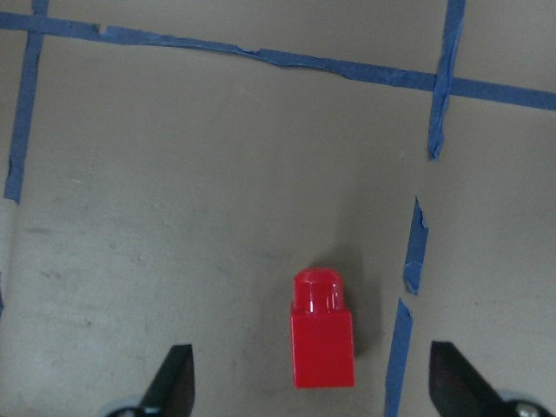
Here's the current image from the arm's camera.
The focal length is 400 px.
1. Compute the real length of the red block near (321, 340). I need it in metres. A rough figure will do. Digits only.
0.06
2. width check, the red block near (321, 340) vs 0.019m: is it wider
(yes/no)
yes
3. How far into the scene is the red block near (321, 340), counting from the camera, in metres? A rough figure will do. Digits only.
0.20
